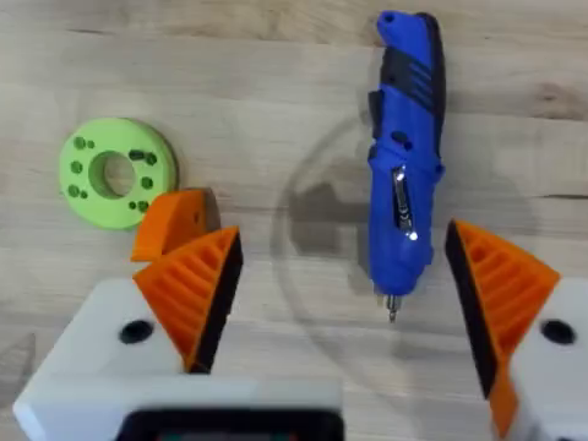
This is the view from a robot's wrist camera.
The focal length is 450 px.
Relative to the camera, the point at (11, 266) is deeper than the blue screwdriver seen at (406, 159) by 0.103 m.
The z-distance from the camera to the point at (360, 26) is 0.338 m.
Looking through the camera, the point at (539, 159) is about 0.331 m away.
